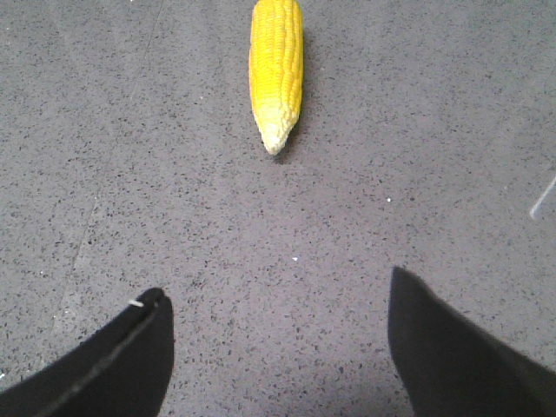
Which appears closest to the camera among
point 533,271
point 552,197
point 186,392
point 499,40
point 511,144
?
point 186,392

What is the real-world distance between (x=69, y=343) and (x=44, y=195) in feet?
0.397

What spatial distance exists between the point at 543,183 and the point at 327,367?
221mm

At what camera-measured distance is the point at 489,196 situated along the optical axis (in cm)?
32.2

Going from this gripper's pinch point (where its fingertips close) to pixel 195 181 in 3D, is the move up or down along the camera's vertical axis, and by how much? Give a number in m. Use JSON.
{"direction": "up", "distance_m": 0.045}

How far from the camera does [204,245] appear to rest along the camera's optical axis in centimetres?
29.7

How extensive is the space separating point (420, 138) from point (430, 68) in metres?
0.097

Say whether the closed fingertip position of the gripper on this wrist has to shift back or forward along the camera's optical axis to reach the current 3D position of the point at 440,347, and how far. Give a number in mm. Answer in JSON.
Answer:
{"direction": "back", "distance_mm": 30}

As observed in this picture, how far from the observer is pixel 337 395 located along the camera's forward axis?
0.788ft

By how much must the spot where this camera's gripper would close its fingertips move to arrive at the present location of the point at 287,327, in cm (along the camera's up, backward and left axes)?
(-4.7, -14.6, -0.5)

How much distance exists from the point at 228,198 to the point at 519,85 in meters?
0.290

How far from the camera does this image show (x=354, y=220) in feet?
1.017

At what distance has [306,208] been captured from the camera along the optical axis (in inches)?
12.45

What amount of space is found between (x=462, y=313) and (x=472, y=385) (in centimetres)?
21.5

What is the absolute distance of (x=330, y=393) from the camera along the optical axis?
0.791 feet

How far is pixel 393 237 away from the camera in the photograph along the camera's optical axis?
30.1cm

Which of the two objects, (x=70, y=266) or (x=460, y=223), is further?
(x=460, y=223)

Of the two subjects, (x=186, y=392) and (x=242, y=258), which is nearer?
(x=186, y=392)

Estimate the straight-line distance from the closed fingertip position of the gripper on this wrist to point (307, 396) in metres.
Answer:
0.147

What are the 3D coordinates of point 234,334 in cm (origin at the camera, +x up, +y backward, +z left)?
(-8.3, -26.0, 2.5)

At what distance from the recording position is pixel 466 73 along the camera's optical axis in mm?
408

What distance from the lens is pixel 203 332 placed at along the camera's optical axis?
26.1 cm

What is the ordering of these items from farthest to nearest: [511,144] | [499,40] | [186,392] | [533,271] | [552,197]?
[499,40], [511,144], [552,197], [533,271], [186,392]

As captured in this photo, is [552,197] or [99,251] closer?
[99,251]

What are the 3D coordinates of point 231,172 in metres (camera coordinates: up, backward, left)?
(0.020, -0.337, 0.035)

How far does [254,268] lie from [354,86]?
0.207 m

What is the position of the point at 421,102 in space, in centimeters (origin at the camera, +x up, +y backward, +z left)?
(8.5, -38.4, -13.1)
